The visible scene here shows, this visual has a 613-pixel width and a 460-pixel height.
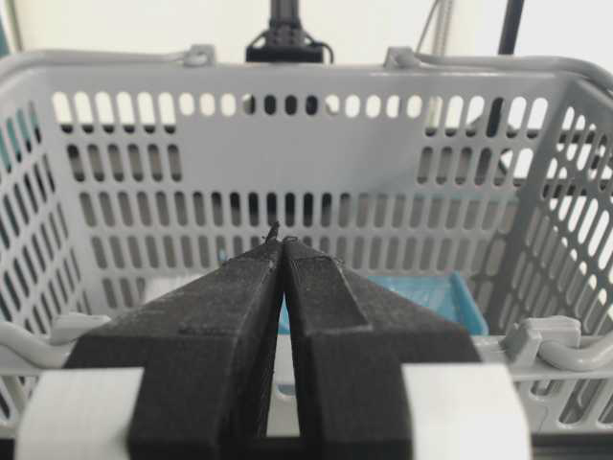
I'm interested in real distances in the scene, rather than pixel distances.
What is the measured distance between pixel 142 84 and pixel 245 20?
0.757 metres

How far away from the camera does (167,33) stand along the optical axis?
3.636 ft

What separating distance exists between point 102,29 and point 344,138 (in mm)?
835

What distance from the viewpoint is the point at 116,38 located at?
111.7 centimetres

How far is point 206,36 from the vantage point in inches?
43.76

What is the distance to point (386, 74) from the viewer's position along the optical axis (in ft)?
1.271

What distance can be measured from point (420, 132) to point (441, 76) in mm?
51

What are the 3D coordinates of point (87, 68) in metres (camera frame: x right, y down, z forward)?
(-0.131, -0.100, 0.385)

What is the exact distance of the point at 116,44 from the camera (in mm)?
1123

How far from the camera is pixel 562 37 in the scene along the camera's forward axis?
3.890 feet

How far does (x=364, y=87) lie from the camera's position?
39.7 cm

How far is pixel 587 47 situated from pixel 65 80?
111.2 centimetres

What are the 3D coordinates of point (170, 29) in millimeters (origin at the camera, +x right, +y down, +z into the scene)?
(-226, -358, 1105)

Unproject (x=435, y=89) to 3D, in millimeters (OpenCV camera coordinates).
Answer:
(91, -89, 397)

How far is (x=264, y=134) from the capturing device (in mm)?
428

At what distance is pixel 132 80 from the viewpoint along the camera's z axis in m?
0.390
